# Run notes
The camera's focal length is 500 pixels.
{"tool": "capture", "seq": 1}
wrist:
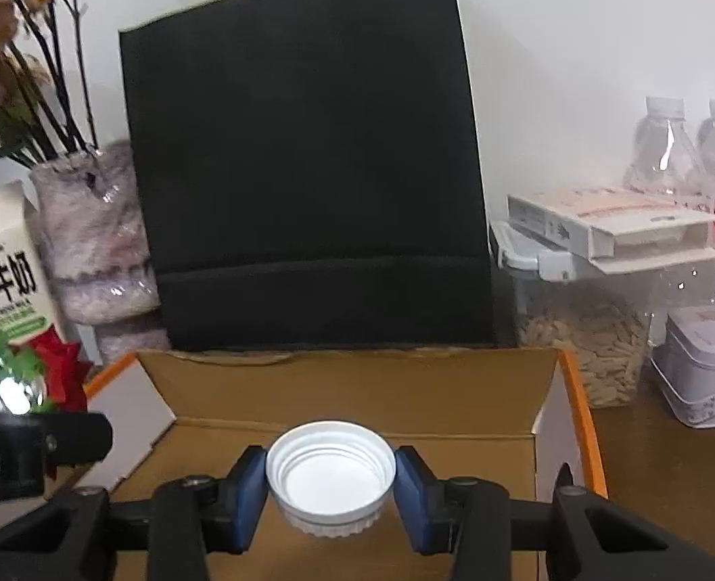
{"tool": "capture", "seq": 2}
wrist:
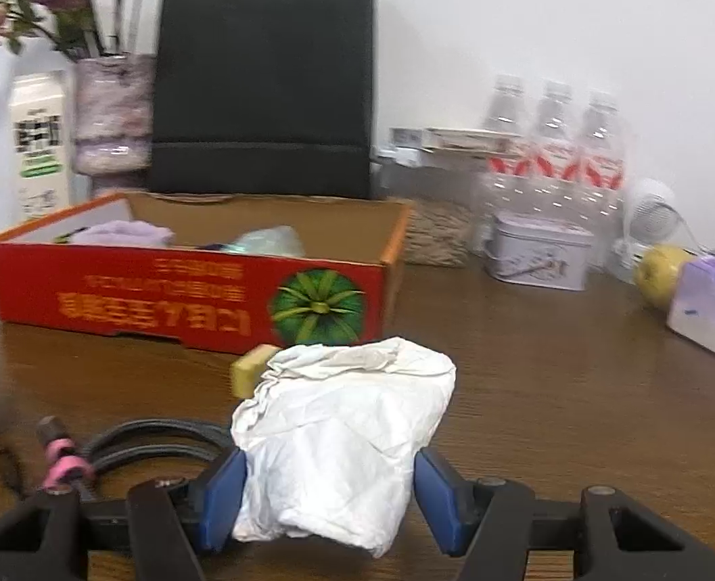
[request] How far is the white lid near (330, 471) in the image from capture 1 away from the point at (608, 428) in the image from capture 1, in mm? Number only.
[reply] 262
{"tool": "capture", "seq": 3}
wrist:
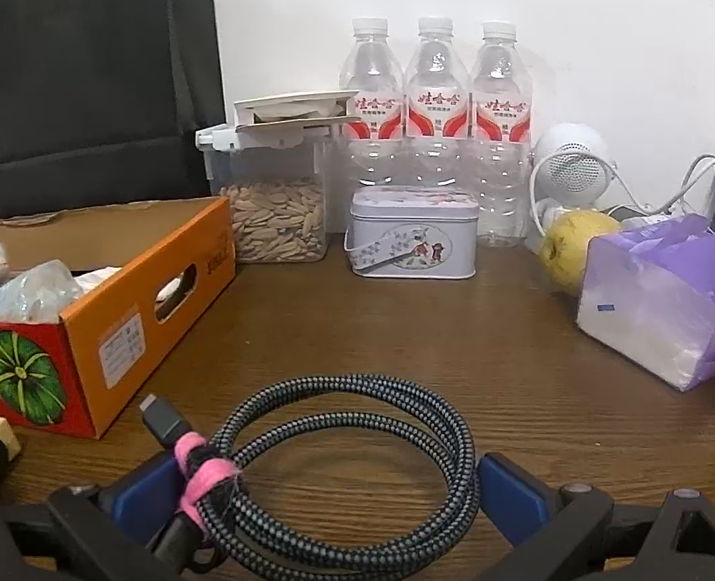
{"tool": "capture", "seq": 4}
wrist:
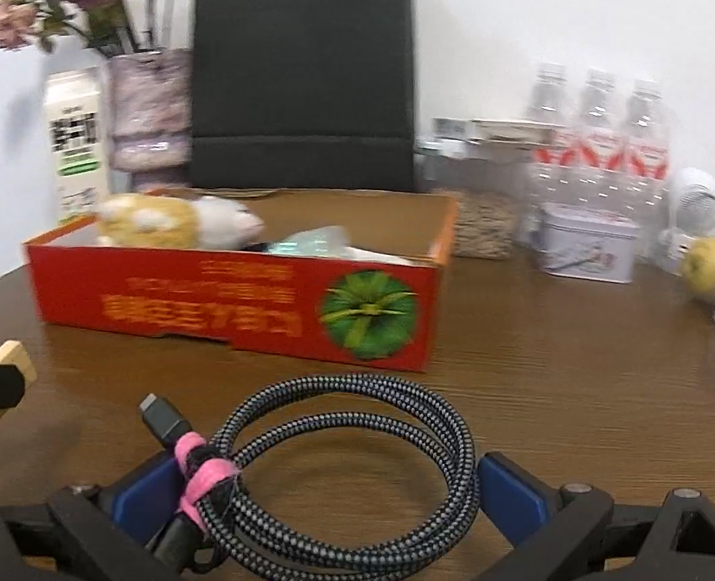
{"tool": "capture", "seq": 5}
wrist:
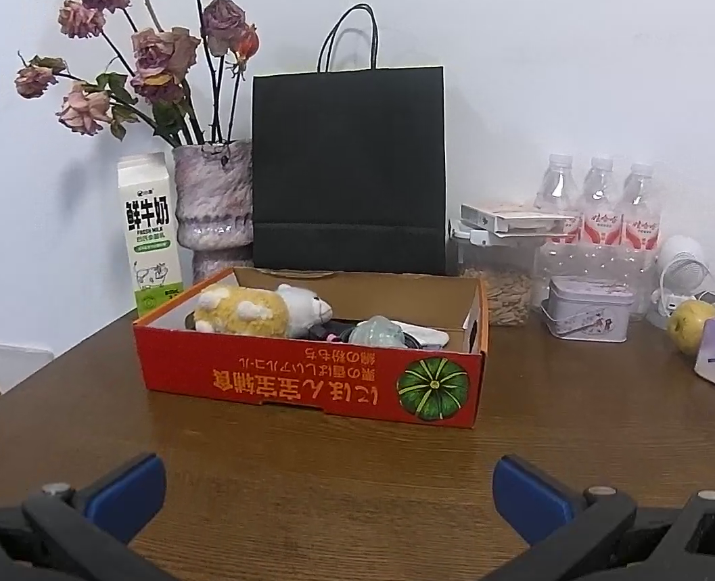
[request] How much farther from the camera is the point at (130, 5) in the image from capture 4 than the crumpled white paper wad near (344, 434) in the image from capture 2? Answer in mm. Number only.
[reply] 411
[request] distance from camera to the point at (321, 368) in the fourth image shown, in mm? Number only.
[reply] 311
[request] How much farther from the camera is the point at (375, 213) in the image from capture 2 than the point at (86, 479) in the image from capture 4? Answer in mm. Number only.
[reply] 296
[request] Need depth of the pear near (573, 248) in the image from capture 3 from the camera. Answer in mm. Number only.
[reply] 347
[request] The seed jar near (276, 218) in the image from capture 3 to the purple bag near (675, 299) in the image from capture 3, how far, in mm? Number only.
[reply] 321
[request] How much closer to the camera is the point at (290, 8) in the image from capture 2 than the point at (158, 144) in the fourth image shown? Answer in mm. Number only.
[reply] 71
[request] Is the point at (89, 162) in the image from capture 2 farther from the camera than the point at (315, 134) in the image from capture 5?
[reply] no
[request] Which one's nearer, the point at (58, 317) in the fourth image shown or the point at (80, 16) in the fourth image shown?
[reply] point at (58, 317) in the fourth image shown
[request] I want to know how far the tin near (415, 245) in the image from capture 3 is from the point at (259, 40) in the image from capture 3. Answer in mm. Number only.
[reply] 281
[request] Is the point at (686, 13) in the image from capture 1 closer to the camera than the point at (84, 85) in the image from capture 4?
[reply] yes
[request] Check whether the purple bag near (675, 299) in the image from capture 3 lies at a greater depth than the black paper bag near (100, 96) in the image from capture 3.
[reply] no
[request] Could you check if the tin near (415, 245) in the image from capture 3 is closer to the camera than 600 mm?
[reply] yes
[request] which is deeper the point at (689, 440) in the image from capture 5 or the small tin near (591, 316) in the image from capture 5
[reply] small tin near (591, 316) in the image from capture 5
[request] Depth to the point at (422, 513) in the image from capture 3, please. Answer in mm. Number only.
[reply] 189
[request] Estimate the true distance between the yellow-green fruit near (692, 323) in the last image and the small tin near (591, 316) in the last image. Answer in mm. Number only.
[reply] 134
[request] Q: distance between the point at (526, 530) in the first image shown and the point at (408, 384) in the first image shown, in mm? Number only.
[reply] 242
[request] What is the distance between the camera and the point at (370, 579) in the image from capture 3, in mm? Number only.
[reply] 108
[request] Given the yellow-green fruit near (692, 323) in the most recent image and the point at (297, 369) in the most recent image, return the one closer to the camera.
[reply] point at (297, 369) in the most recent image
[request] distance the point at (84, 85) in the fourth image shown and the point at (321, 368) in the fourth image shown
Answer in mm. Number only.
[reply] 480
